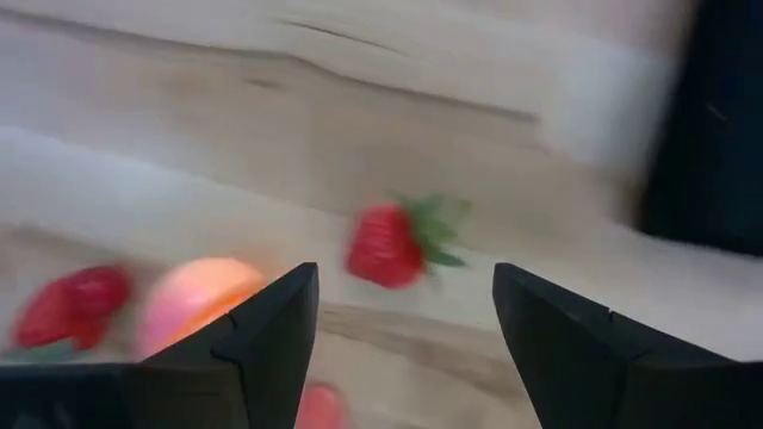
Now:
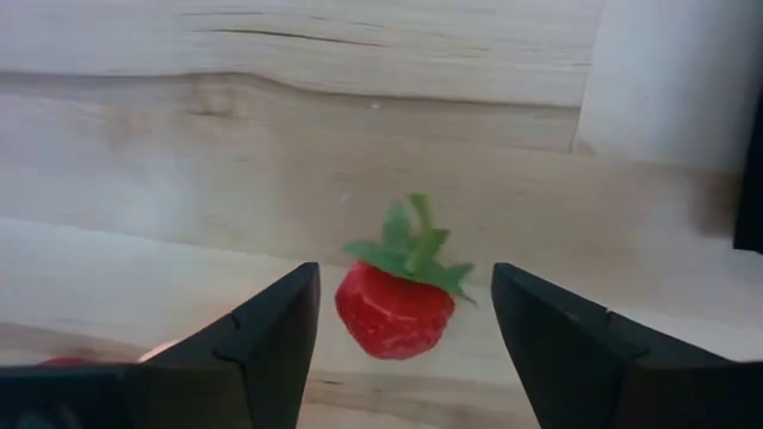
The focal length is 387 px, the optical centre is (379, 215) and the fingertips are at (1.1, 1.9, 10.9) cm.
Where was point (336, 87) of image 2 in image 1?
[368, 78]
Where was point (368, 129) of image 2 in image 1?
[387, 113]
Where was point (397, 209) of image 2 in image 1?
[401, 178]
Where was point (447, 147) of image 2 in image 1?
[445, 135]
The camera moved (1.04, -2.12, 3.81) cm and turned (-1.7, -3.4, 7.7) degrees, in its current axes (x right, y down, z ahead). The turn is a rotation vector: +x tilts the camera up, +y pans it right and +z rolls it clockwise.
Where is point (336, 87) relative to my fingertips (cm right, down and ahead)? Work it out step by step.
In image 1: (368, 78)
Lens distortion: small
With the camera's turn undone = (368, 78) rotated by (1.7, 3.4, -7.7) degrees = (372, 66)
Parallax in x = 372 − 336 = 36 px
Pixels from centre = 372 − 379 = -7 px
Depth = (focal length × move right − pixels from centre × move ahead) ÷ parallax = (387 × 1.04 − (-7) × 3.81) ÷ 36 = (402.48 − (-26.67)) ÷ 36 = 429.15 ÷ 36 = 11.9 cm
Right of the camera = (x − centre x) × depth ÷ focal length = (336 − 379) × 11.9 ÷ 387 = -1.3 cm
Down from the camera = (y − centre y) × depth ÷ focal length = (87 − 215) × 11.9 ÷ 387 = -3.9 cm
From the fingertips = (right, down, depth) − fingertips = (-1.3, -3.9, 11.9) − (1.1, 1.9, 10.9) = (-2.4, -5.8, 1.0) cm
Between the fingers? no
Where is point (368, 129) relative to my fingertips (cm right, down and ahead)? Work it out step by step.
In image 1: (387, 113)
Lens distortion: small
With the camera's turn undone = (387, 113) rotated by (1.7, 3.4, -7.7) degrees = (395, 99)
Parallax in y = 99 − 129 = -30 px
Pixels from centre = 99 − 215 = -116 px
Depth = (focal length × move down − pixels from centre × move ahead) ÷ parallax = (387 × (-2.12) − (-116) × 3.81) ÷ (-30) = (-820.44 − (-441.96)) ÷ (-30) = -378.48 ÷ (-30) = 12.6 cm
Right of the camera = (x − centre x) × depth ÷ focal length = (368 − 379) × 12.6 ÷ 387 = -0.4 cm
Down from the camera = (y − centre y) × depth ÷ focal length = (129 − 215) × 12.6 ÷ 387 = -2.8 cm
From the fingertips = (right, down, depth) − fingertips = (-0.4, -2.8, 12.6) − (1.1, 1.9, 10.9) = (-1.5, -4.7, 1.7) cm
Between the fingers? no
